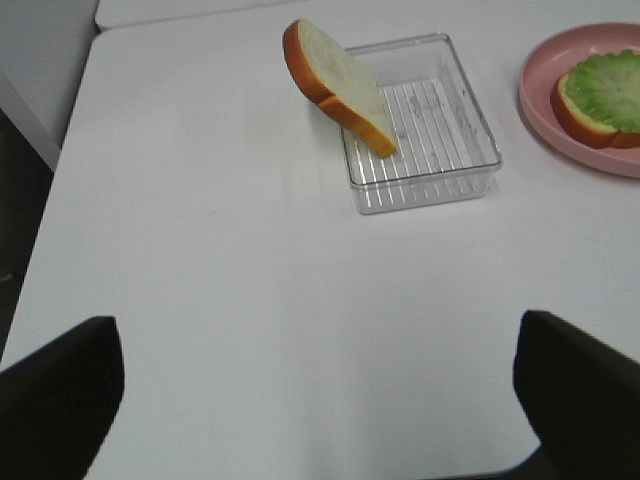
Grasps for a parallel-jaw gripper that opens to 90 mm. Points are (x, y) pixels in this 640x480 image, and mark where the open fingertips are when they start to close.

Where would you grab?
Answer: [[441, 120], [493, 110]]

